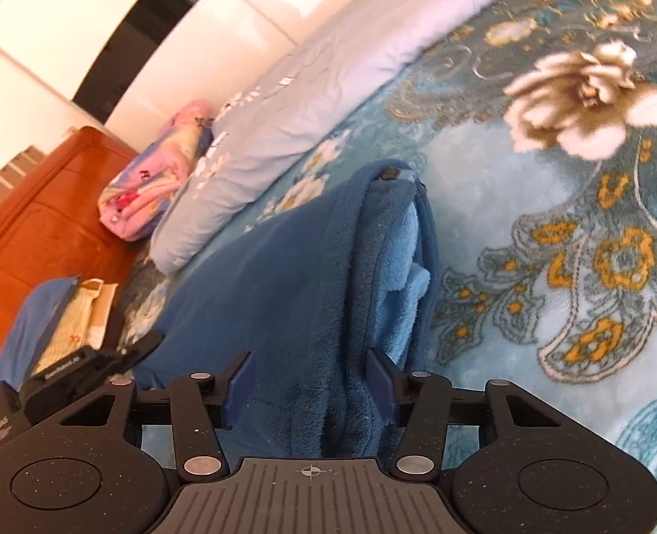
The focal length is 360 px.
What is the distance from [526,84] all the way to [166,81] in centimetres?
189.1

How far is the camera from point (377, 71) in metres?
0.477

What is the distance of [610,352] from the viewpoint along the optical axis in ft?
0.413

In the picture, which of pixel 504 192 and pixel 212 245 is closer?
pixel 504 192

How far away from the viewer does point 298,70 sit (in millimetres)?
815

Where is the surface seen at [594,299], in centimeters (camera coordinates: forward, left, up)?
(14.4, -13.4, -1.5)

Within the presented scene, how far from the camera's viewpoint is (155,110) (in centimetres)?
169.5

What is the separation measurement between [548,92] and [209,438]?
1.070ft

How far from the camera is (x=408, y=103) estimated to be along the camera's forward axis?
1.327 feet

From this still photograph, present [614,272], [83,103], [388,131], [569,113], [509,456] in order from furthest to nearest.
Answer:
[83,103]
[388,131]
[569,113]
[614,272]
[509,456]

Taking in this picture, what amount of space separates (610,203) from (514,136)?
0.108m

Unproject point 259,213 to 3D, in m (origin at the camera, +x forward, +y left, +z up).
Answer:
(0.569, 0.111, 0.087)

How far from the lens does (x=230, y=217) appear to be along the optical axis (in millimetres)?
631

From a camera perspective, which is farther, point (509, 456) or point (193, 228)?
point (193, 228)

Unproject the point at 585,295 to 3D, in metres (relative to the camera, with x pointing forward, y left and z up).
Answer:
(0.149, -0.131, -0.013)

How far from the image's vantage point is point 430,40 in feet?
1.457

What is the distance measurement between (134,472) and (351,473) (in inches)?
1.52

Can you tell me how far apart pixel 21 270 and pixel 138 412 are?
1.176 m

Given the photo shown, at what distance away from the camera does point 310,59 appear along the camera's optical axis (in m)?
0.787

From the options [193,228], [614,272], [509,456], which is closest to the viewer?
[509,456]

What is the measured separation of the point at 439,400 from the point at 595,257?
0.142 metres

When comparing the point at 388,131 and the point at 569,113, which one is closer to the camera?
the point at 569,113

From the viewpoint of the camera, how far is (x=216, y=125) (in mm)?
1303
